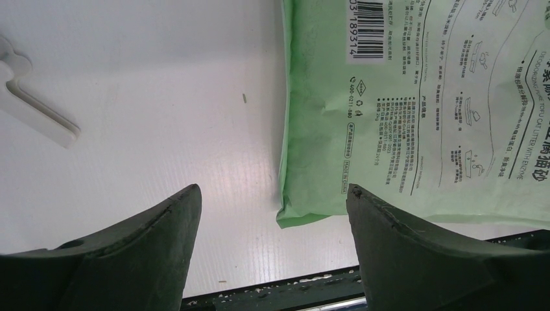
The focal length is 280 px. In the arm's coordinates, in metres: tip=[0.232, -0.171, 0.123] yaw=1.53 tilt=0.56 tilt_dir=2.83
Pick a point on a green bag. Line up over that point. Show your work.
Green bag: pixel (419, 74)
Going straight down, the gripper lands at: (253, 134)
Offset right in the image ≈ 0.128 m
Offset up in the image ≈ 0.054 m
Image right, in the arm's axes = (cos(yaw), sin(yaw)) = (cos(1.53), sin(1.53)) = (0.041, 0.999)
Image up, in the arm's axes = (-sin(yaw), cos(yaw)) = (-0.999, 0.041)
Move = offset right × image right + offset up × image up = 0.128 × (0.041, 0.999) + 0.054 × (-0.999, 0.041) = (-0.049, 0.130) m
New position = tip + move = (0.232, -0.171) + (-0.049, 0.130) = (0.183, -0.041) m
Distance to move = √((-0.049)² + 0.130²) = 0.139 m
Already lined up (within 0.02 m)? 0.139 ≥ 0.02, so no
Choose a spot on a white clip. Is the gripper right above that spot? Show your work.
White clip: pixel (19, 105)
Going straight down, the gripper lands at: (253, 134)
Offset right in the image ≈ -0.181 m
Offset up in the image ≈ 0.034 m
Image right, in the arm's axes = (cos(yaw), sin(yaw)) = (cos(1.53), sin(1.53)) = (0.041, 0.999)
Image up, in the arm's axes = (-sin(yaw), cos(yaw)) = (-0.999, 0.041)
Move = offset right × image right + offset up × image up = -0.181 × (0.041, 0.999) + 0.034 × (-0.999, 0.041) = (-0.041, -0.179) m
New position = tip + move = (0.232, -0.171) + (-0.041, -0.179) = (0.191, -0.350) m
Distance to move = √((-0.041)² + (-0.179)²) = 0.184 m
Lined up (within 0.02 m)? 0.184 ≥ 0.02, so no
